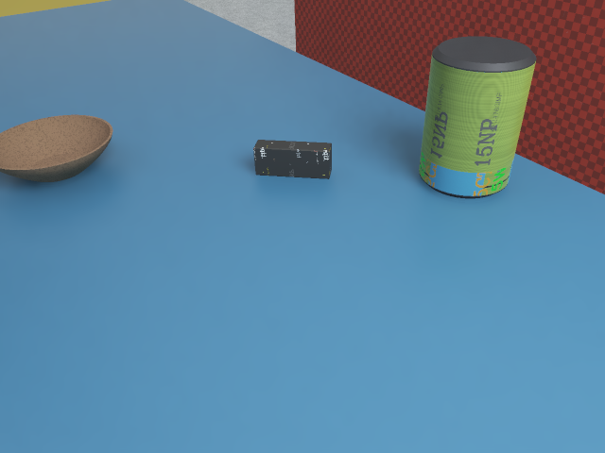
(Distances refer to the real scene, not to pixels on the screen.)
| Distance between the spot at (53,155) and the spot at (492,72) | 39.8 centimetres |
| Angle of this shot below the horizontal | 35 degrees |
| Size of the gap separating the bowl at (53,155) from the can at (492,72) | 27.3 centimetres |
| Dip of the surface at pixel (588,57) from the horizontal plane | 90 degrees |
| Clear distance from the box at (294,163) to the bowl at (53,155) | 13.1 centimetres |
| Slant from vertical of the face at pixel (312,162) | 0 degrees |
